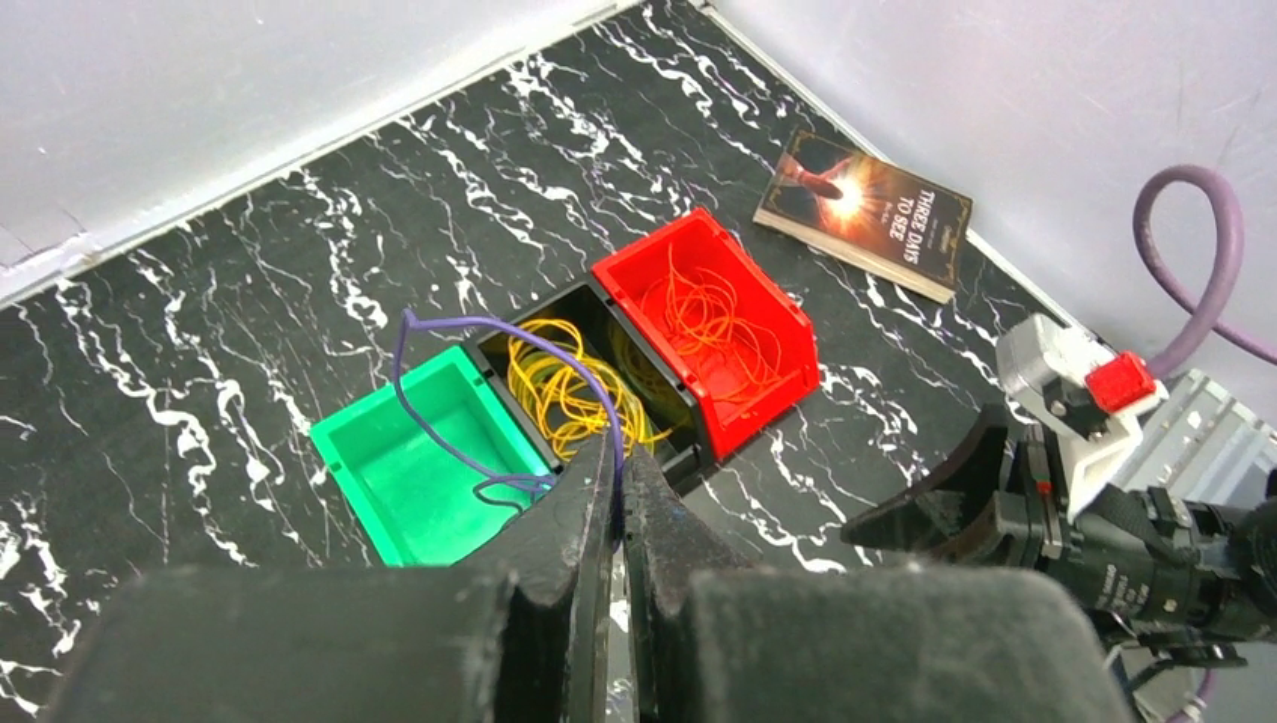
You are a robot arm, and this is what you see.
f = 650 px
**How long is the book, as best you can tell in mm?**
Lengthwise, the book comes in at around 207 millimetres.

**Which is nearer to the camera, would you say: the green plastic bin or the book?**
Of the green plastic bin and the book, nearest the camera position is the green plastic bin.

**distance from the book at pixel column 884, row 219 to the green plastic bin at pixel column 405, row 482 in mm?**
Between the book at pixel column 884, row 219 and the green plastic bin at pixel column 405, row 482, the distance is 530 millimetres.

